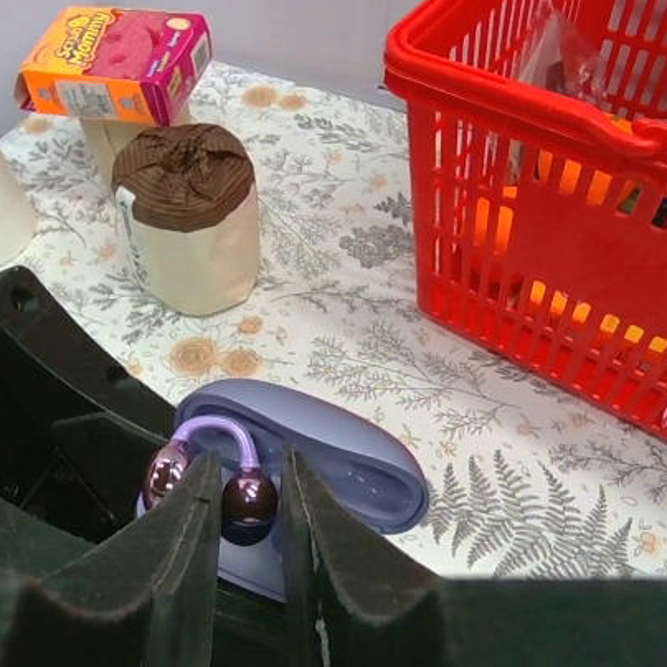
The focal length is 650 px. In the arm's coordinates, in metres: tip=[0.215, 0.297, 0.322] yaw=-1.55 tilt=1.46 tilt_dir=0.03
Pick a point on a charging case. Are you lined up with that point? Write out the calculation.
Charging case: pixel (372, 473)
Going straight down, the gripper lands at: (250, 468)
Error right in the picture ≈ 0.028 m
Error up in the picture ≈ -0.002 m
Picture right, in the arm's axes = (cos(yaw), sin(yaw)) = (cos(-1.55), sin(-1.55)) = (0.021, -1.000)
Picture up, in the arm's axes = (-sin(yaw), cos(yaw)) = (1.000, 0.021)
Move = error right × picture right + error up × picture up = 0.028 × (0.021, -1.000) + (-0.002) × (1.000, 0.021) = (-0.001, -0.028) m
Target = tip + move = (0.215, 0.297) + (-0.001, -0.028) = (0.214, 0.269) m
Length of the move = √((-0.001)² + (-0.028)²) = 0.028 m
Lined up (within 0.02 m)? 0.028 ≥ 0.02, so no
